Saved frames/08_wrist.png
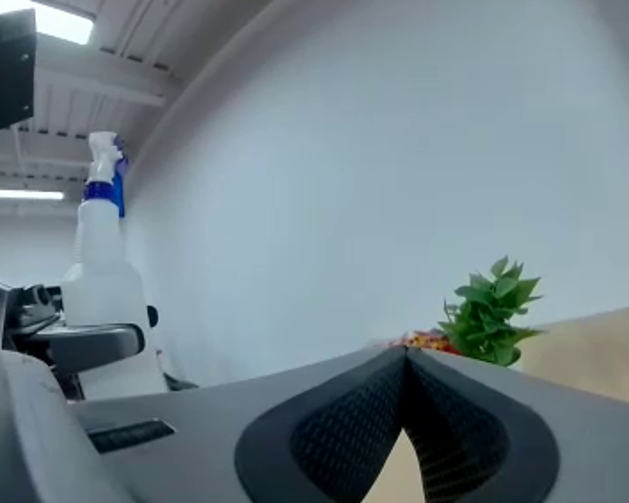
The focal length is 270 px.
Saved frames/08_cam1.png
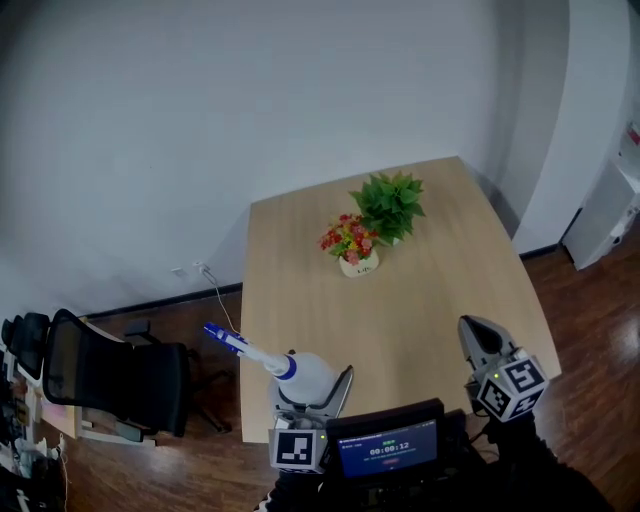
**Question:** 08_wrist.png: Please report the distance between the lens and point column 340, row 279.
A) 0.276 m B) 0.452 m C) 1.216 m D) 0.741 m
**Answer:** C)

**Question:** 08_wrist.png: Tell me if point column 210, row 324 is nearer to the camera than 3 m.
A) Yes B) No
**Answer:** A)

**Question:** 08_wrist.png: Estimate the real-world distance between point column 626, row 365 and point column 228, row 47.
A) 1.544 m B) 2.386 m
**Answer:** B)

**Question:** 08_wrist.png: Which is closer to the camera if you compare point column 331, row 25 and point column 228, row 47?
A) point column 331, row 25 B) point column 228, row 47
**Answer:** A)

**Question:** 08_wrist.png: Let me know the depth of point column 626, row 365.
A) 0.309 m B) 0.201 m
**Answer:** A)

